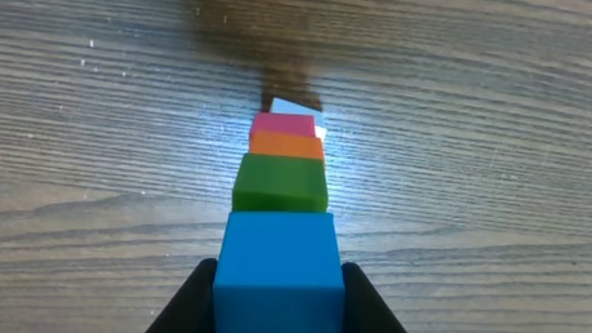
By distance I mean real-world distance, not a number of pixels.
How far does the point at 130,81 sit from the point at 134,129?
0.025 meters

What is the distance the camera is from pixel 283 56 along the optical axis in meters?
0.200

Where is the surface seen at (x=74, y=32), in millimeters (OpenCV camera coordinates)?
(-106, -64, 194)

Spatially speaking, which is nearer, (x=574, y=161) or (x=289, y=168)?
(x=289, y=168)

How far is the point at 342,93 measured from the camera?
20.7cm

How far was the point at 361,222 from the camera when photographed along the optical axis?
23.5 centimetres

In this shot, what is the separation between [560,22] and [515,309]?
0.165 metres

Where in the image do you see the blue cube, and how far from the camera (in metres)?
[279,298], 0.082 metres

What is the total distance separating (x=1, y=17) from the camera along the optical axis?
0.625 ft

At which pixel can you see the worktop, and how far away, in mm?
(22, 72), 201 mm

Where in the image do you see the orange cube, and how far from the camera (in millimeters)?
(285, 145), 144 millimeters

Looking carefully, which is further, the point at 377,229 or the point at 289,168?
the point at 377,229

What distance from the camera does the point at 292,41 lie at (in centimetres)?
19.7

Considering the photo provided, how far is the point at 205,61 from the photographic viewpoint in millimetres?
200

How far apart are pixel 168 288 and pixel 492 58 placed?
0.216 m

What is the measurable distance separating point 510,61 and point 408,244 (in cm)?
10.8

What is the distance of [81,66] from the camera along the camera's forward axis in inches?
7.87

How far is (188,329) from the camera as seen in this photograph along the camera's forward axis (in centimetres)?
6.8

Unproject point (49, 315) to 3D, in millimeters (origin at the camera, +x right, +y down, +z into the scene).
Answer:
(-156, 94, 260)

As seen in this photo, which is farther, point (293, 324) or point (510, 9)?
point (510, 9)

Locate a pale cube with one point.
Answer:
(294,109)

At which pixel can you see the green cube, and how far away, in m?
[279, 182], 0.122 m
